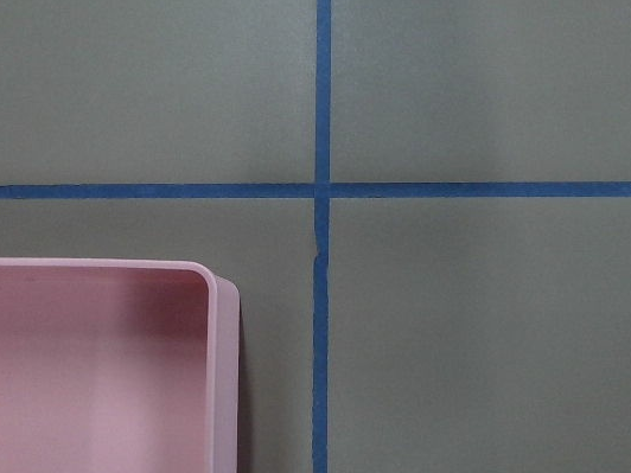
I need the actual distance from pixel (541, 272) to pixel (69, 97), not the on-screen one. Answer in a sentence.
In the real scene, pixel (541, 272) and pixel (69, 97) are separated by 0.349 m, point to point.
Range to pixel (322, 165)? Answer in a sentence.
The camera sees pixel (322, 165) at a depth of 0.377 m.
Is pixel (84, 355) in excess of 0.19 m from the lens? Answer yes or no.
Yes.
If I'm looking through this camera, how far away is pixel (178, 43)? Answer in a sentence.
From the lens, pixel (178, 43) is about 0.389 m away.
